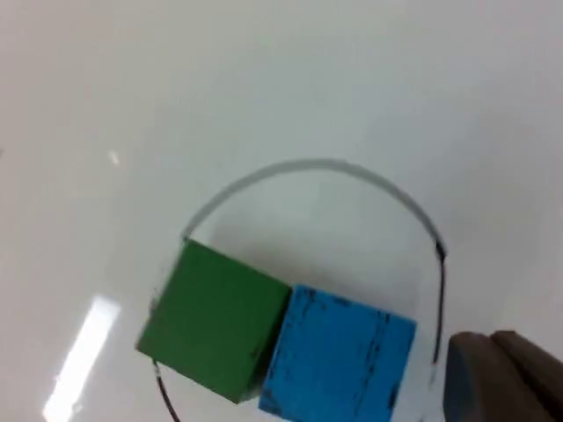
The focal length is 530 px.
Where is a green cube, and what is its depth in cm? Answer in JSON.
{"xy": [214, 324], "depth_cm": 21.4}
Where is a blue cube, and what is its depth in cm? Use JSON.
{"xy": [339, 362], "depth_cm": 20.2}
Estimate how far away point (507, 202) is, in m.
0.254
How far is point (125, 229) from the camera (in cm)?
28.7
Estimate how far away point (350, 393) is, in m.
0.199
